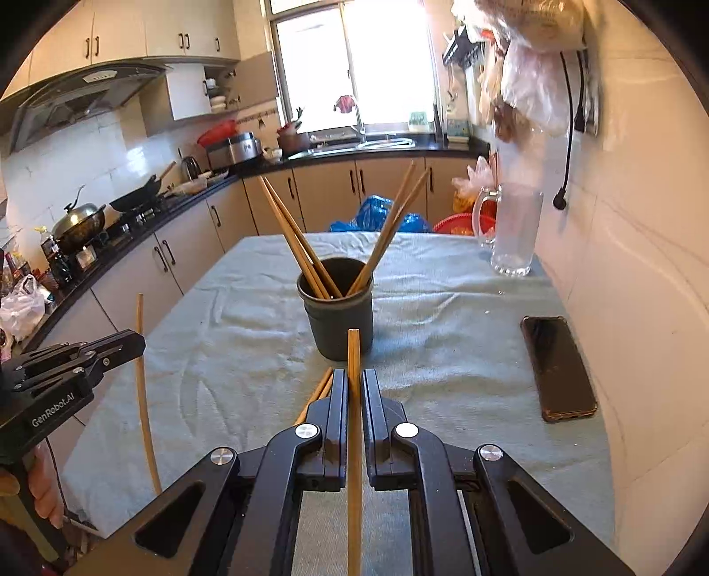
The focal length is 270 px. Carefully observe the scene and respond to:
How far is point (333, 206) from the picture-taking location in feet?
4.911

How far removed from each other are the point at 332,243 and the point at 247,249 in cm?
21.6

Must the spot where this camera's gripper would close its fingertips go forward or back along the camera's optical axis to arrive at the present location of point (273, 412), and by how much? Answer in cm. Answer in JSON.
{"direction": "forward", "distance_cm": 15.3}

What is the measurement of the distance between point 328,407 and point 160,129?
1.944 metres

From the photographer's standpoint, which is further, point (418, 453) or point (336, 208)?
point (336, 208)

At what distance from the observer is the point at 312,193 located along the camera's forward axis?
57.98 inches

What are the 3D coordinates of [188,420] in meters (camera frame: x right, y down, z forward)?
(-0.200, 0.143, 0.274)

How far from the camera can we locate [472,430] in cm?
23.5

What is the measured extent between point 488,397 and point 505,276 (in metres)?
0.250

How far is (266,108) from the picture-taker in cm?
160.7

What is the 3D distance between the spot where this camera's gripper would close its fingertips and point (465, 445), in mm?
178

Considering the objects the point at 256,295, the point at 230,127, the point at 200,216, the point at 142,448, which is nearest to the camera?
the point at 142,448

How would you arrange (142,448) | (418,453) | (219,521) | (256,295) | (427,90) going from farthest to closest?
(427,90), (256,295), (142,448), (418,453), (219,521)

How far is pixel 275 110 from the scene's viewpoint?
1.616 metres

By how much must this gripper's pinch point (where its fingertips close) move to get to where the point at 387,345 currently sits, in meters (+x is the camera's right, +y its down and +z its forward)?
(0.048, 0.014, 0.213)

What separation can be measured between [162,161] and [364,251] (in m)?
1.767

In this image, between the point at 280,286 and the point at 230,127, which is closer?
the point at 280,286

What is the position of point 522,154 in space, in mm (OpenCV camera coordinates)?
(595, -519, 687)

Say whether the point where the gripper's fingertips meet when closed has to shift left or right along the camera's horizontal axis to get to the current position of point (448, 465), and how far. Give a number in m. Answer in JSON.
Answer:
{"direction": "right", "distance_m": 0.026}

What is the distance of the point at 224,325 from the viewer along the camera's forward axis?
1.341ft

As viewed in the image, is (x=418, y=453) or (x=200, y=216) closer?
(x=418, y=453)

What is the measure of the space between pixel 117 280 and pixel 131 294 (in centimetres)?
9.4

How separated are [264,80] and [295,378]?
7.195ft

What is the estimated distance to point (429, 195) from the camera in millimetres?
1329

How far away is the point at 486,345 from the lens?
317 mm

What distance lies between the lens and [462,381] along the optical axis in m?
0.282

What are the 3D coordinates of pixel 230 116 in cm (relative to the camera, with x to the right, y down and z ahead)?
(-96.1, -153.7, 165.4)
